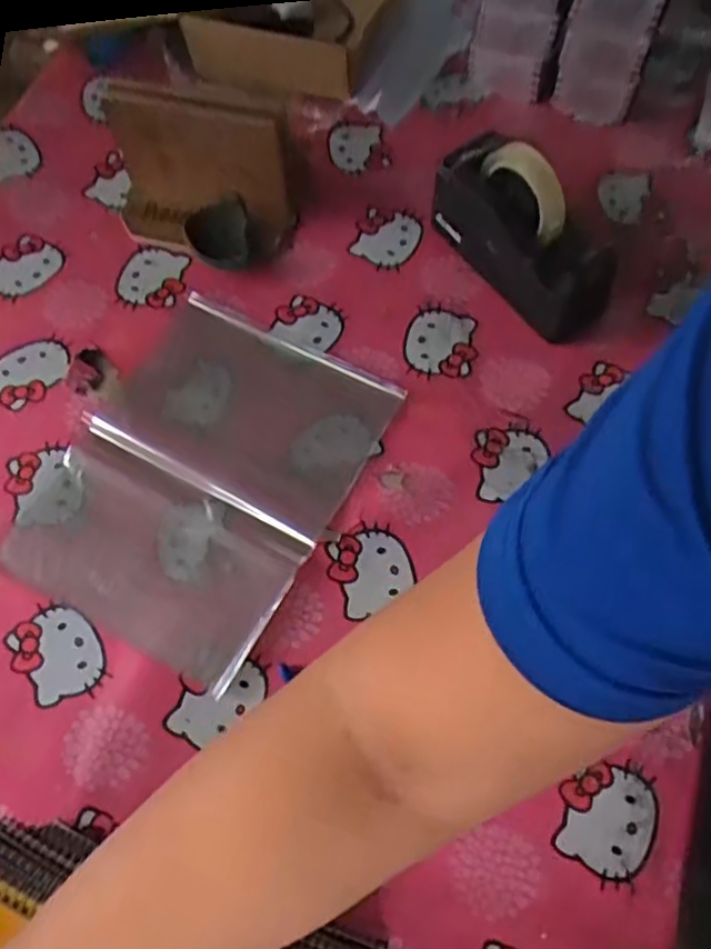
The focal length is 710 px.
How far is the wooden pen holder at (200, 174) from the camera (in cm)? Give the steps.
Edge pixels: (107, 126), (286, 126)
Actual size ≈ 18.0 cm
Size in pixels = 286 - 107 = 179 px
Depth = focal length * actual size / size in pixels = 710 * 18.0 / 179 = 71.4 cm
